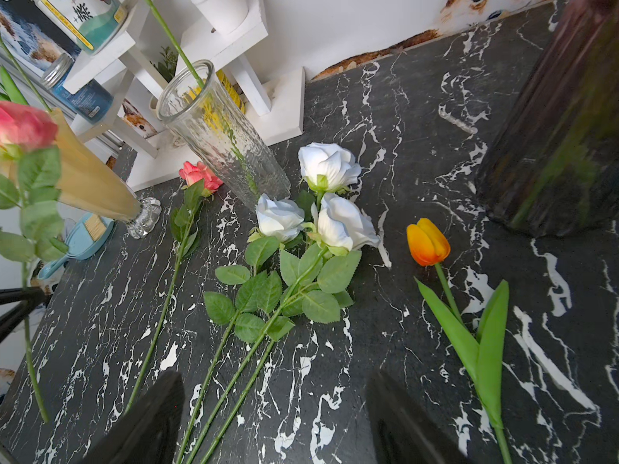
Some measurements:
Please tell me the depth of the spot at pixel <117, 376> as seen from the camera. [centimeters] Reply in plain English.
Answer:
In camera coordinates, the spot at pixel <117, 376> has a depth of 39 cm.
What's the range from the camera to the orange tulip near <428, 240> (centimeters)? Reply in plain English.
Answer:
The orange tulip near <428, 240> sits 27 cm from the camera.
When you look at this photo, can you tell me which of the two, the spot at pixel <203, 63> or the spot at pixel <290, 251>, is positioned farther away from the camera that took it? Reply in plain English.
Answer:
Depth comparison of the spot at pixel <203, 63> and the spot at pixel <290, 251>: the farther is the spot at pixel <290, 251>.
Let me know the depth of the spot at pixel <436, 244>. [centimeters] Reply in plain English.
Answer:
The distance between the lens and the spot at pixel <436, 244> is 27 cm.
What's the depth to the spot at pixel <83, 169> (centimeters)? Reply in plain English.
Answer:
The spot at pixel <83, 169> sits 38 cm from the camera.
Guess how far the spot at pixel <346, 394> is from the lens. [centimeters] Reply in plain English.
Answer:
Measured from the camera, the spot at pixel <346, 394> is 27 cm away.
Report the depth value at the spot at pixel <545, 277>. [centimeters] Reply in plain English.
Answer:
The camera is separated from the spot at pixel <545, 277> by 26 cm.
